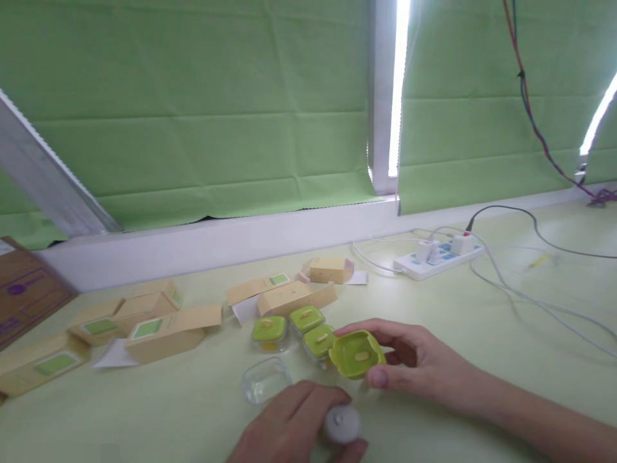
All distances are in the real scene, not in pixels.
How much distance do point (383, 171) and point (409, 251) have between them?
324mm

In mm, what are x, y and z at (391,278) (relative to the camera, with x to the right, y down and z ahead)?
(170, 127, 415)

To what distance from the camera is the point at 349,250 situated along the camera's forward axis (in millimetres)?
557

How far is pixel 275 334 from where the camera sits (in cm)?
28.2

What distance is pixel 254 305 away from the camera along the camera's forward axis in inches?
13.98

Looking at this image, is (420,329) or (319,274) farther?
(319,274)

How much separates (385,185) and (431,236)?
308mm

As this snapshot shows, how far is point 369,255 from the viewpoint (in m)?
0.505

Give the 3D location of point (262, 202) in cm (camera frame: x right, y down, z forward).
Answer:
(-12.6, -10.5, 59.2)

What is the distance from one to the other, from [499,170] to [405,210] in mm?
335

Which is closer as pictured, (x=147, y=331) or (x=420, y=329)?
(x=420, y=329)

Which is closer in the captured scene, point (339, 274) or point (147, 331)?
point (147, 331)

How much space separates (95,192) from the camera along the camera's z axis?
1.798ft

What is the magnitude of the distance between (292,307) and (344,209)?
370 millimetres

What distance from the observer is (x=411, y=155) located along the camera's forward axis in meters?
0.516

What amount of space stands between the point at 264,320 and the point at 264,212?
38.9cm

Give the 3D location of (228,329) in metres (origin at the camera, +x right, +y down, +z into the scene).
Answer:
(-0.129, 0.211, 0.347)

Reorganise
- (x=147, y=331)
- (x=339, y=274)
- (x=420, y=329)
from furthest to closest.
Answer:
(x=339, y=274), (x=147, y=331), (x=420, y=329)

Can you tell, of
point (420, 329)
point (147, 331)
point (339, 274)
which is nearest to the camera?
point (420, 329)

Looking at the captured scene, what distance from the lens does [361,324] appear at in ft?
0.714

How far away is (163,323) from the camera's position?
12.58 inches

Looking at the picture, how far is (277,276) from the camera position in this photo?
404mm

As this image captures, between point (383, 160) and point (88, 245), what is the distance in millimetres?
822
